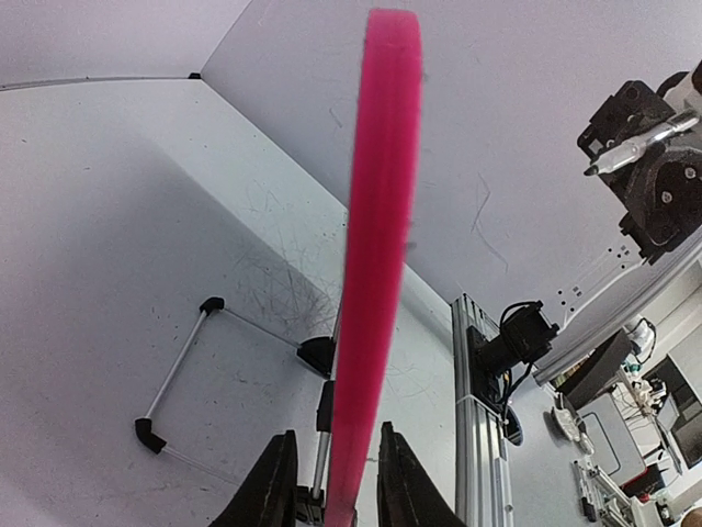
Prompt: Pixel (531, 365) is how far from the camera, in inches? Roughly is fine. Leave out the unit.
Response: 22

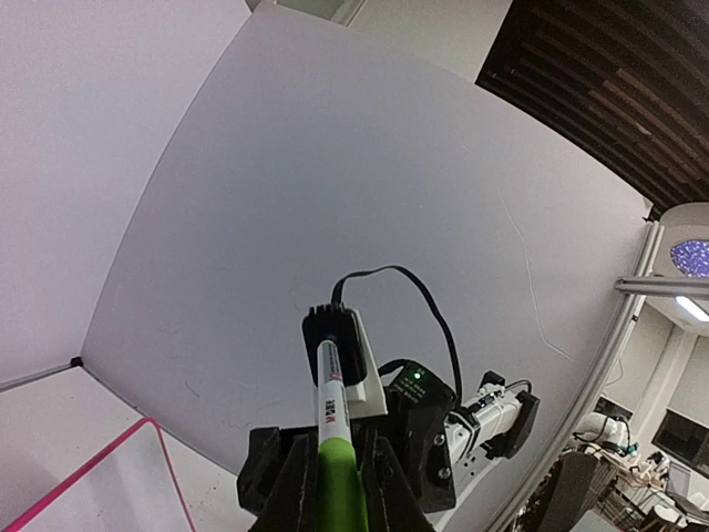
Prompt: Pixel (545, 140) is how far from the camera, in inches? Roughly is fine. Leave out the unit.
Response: 28

